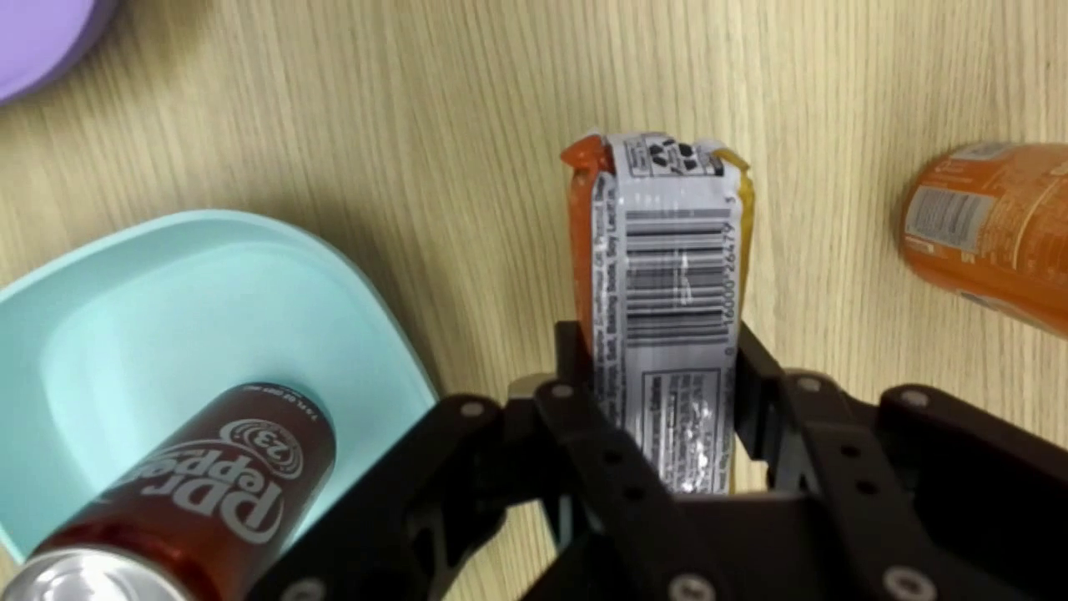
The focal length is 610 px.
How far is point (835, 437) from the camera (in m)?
0.099
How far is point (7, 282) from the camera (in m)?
0.250
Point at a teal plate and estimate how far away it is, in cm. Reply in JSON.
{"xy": [209, 301], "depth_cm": 24.6}
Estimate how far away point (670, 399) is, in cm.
14.6
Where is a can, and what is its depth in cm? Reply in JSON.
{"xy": [984, 211], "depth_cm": 18.9}
